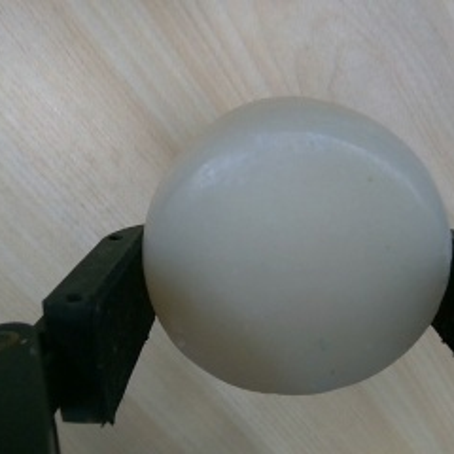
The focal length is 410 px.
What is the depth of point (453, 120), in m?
0.158
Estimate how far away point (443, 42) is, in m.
0.150
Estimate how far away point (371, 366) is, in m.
0.087
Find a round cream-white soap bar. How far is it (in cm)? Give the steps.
Location: (296, 256)
Edge pixels: (144, 245), (449, 245)
Size in the image = 449 - 144 = 305 px
True size ≈ 6.1 cm
Distance = focal length * true size / size in the image = 410 * 6.1 / 305 = 8.2 cm
